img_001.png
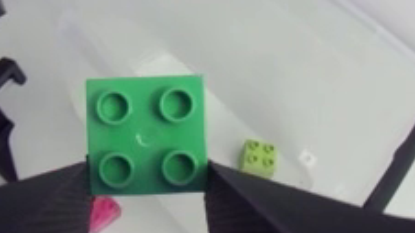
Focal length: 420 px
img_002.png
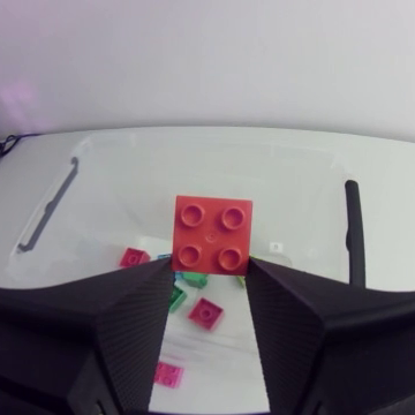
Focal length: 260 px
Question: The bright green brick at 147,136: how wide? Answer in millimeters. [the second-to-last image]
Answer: ~29 millimetres

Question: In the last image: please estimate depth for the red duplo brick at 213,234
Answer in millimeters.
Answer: ~103 millimetres

